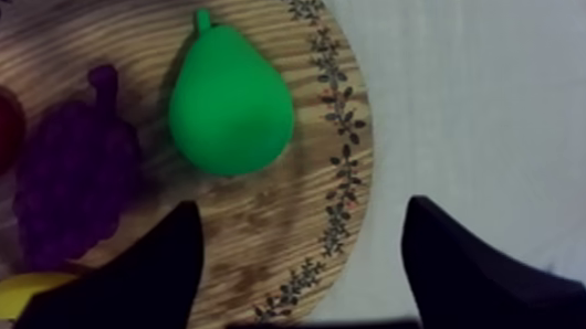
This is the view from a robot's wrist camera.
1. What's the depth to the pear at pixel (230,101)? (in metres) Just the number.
0.219
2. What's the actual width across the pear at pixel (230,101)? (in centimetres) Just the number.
6.7
